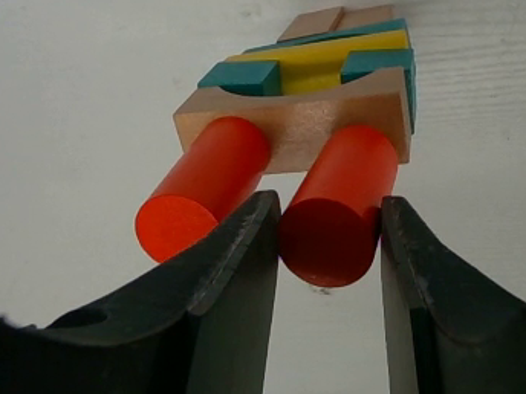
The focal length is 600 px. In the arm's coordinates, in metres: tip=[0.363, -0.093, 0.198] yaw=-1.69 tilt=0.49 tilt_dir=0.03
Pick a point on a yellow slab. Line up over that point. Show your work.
Yellow slab: at (315, 64)
Going straight down, the gripper lands at: (331, 205)
Error right in the image: about -0.017 m
Error up in the image: about 0.009 m
Image right, in the arm's axes = (cos(yaw), sin(yaw)) = (cos(-1.69), sin(-1.69)) = (-0.119, -0.993)
Image up, in the arm's axes = (-sin(yaw), cos(yaw)) = (0.993, -0.119)
Move = error right * image right + error up * image up = -0.017 * (-0.119, -0.993) + 0.009 * (0.993, -0.119) = (0.011, 0.016) m
New position = tip + move = (0.363, -0.093) + (0.011, 0.016) = (0.374, -0.077) m
Distance to move = sqrt(0.011^2 + 0.016^2) = 0.019 m
Already lined up (within 0.02 m)? 0.019 < 0.02, so yes
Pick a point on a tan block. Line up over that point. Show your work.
Tan block: at (300, 127)
Going straight down, the gripper lands at: (331, 205)
Error right in the image: about -0.015 m
Error up in the image: about 0.003 m
Image right, in the arm's axes = (cos(yaw), sin(yaw)) = (cos(-1.69), sin(-1.69)) = (-0.119, -0.993)
Image up, in the arm's axes = (-sin(yaw), cos(yaw)) = (0.993, -0.119)
Move = error right * image right + error up * image up = -0.015 * (-0.119, -0.993) + 0.003 * (0.993, -0.119) = (0.005, 0.015) m
New position = tip + move = (0.363, -0.093) + (0.005, 0.015) = (0.368, -0.078) m
Distance to move = sqrt(0.005^2 + 0.015^2) = 0.016 m
Already lined up (within 0.02 m)? 0.016 < 0.02, so yes
